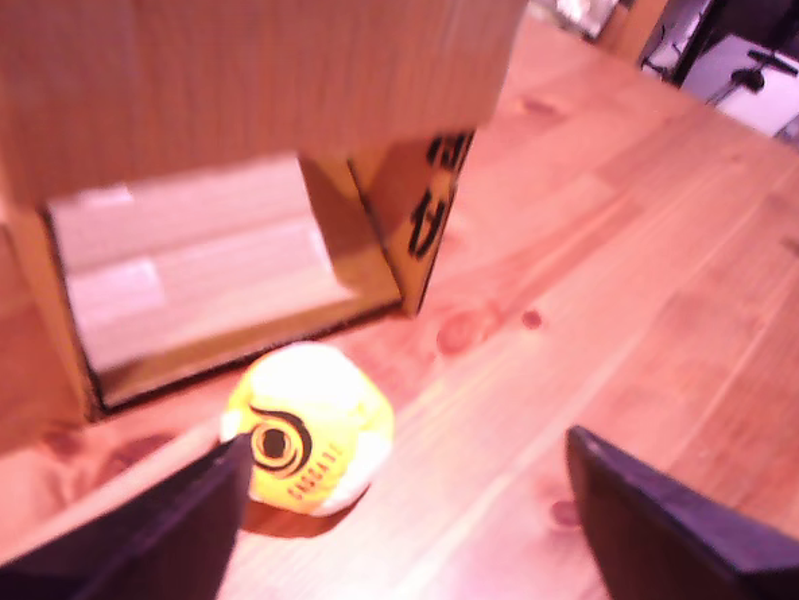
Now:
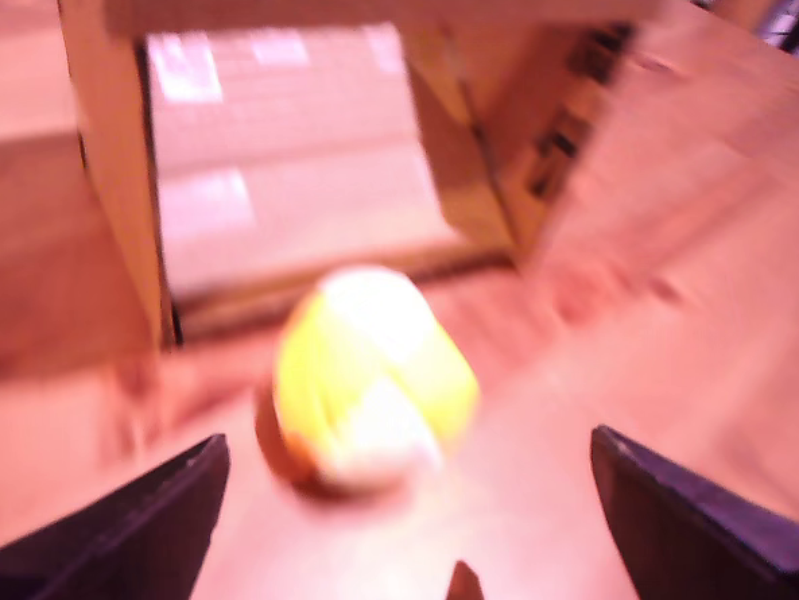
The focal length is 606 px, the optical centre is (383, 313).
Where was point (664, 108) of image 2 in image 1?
[544, 148]
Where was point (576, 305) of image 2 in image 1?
[457, 340]
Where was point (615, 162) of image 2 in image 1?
[496, 204]
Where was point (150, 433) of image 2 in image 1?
[80, 489]
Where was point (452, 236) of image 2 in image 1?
[346, 295]
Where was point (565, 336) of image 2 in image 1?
[447, 368]
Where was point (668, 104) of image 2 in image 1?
[548, 143]
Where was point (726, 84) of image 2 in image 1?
[602, 118]
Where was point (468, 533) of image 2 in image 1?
[357, 550]
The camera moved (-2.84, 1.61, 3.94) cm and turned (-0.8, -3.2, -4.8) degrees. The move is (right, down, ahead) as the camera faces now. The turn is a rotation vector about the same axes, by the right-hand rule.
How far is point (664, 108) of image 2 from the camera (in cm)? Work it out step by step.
Same point in image 1: (544, 148)
Lens distortion: small
Corrected for the turn = (544, 148) rotated by (0.8, 3.2, 4.8) degrees = (595, 152)
Shift in x = 595 − 664 = -69 px
Pixels from centre = 595 − 383 = 212 px
Depth = (focal length × move right − pixels from centre × move ahead) / shift = (606 × (-2.84) − 212 × 3.94) / (-69) = (-1721.04 − 835.28) / (-69) = -2556.32 / (-69) = 37.0 cm
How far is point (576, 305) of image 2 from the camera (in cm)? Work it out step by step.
Same point in image 1: (457, 340)
Lens distortion: small
Corrected for the turn = (457, 340) rotated by (0.8, 3.2, 4.8) degrees = (489, 339)
Shift in x = 489 − 576 = -87 px
Pixels from centre = 489 − 383 = 106 px
Depth = (focal length × move right − pixels from centre × move ahead) / shift = (606 × (-2.84) − 106 × 3.94) / (-87) = (-1721.04 − 417.64) / (-87) = -2138.68 / (-87) = 24.6 cm
